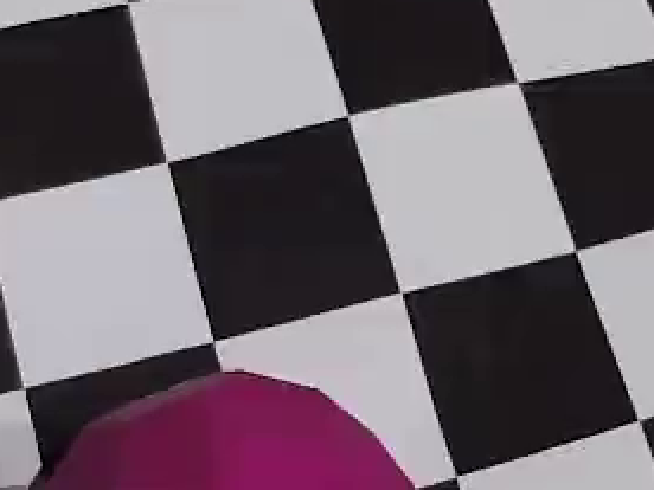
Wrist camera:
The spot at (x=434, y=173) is 0.000 m above the table.
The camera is 0.129 m above the table.
